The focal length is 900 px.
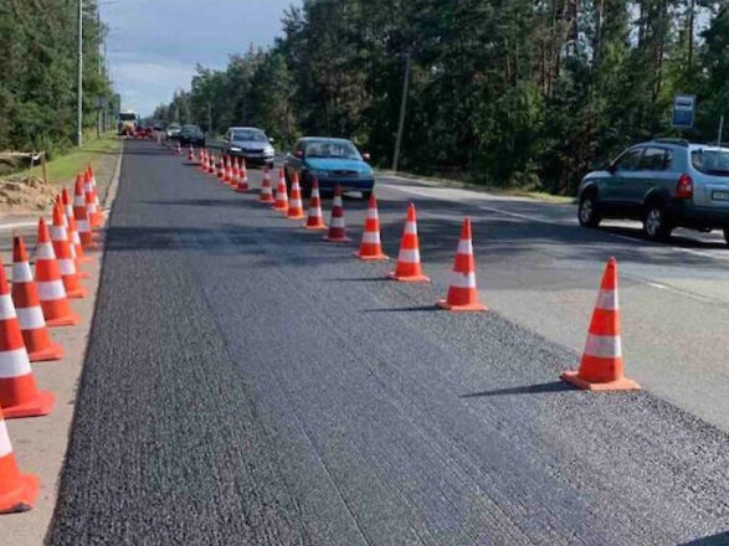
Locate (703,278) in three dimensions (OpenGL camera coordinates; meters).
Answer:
(4.35, -0.07, -11.41)

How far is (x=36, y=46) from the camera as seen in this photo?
50383 mm

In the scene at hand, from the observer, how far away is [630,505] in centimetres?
413

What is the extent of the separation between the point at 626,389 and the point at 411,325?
2.39 m

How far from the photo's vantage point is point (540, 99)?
46.6m

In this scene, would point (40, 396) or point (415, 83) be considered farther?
point (415, 83)

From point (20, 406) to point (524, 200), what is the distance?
77.8 feet

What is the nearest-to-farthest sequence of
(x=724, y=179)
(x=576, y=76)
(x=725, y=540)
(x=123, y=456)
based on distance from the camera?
(x=725, y=540), (x=123, y=456), (x=724, y=179), (x=576, y=76)

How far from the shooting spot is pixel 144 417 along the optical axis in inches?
210

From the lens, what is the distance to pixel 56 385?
6.12 m

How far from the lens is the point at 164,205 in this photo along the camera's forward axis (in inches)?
761

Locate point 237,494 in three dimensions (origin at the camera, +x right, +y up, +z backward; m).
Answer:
(-0.59, -1.03, -4.22)

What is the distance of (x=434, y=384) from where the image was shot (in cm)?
610

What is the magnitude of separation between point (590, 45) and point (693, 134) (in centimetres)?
916

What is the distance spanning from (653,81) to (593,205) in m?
28.9

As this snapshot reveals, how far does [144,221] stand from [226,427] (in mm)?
11447

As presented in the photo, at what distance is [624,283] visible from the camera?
10.7 m

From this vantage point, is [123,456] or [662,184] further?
[662,184]

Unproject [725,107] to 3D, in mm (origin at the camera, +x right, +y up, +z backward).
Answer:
(15992, 7341, -39303)

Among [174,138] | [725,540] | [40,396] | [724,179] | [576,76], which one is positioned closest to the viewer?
[725,540]

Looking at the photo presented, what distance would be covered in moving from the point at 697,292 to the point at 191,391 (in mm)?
6637

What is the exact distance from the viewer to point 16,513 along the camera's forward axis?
4123 millimetres

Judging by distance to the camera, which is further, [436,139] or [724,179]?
[436,139]
